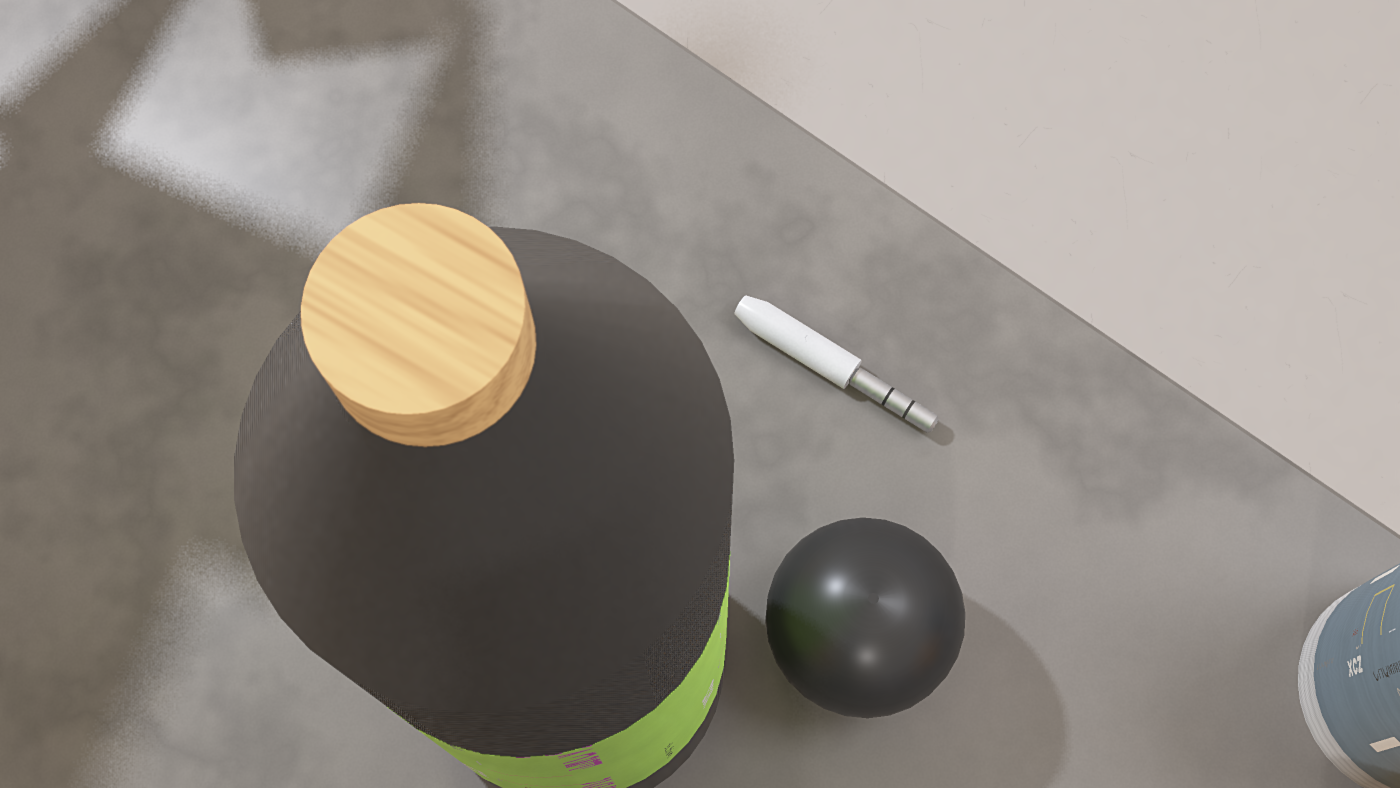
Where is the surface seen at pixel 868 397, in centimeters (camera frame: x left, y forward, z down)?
(-5.3, 56.1, 0.1)

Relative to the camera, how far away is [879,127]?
1.364m

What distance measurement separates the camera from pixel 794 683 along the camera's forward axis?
504 millimetres

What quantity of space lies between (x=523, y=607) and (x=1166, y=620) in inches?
12.11

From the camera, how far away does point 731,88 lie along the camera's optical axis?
0.593m

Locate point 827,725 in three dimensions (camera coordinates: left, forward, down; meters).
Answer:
(-0.038, 0.531, 0.098)

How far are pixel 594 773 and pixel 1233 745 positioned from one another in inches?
8.20

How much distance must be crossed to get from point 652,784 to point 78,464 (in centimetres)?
20.5

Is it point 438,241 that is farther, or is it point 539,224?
point 539,224

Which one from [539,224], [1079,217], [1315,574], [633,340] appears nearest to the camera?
[633,340]

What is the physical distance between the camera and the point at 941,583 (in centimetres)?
49.5

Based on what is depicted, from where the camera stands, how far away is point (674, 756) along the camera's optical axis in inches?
19.35

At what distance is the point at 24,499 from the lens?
0.553 meters

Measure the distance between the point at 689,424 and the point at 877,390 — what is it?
25.7 centimetres

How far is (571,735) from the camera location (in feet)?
1.161

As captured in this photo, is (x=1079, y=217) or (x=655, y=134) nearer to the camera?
(x=655, y=134)

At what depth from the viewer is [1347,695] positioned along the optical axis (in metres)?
0.494

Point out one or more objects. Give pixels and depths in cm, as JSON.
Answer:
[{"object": "bottle", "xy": [498, 497], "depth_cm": 26.7}]
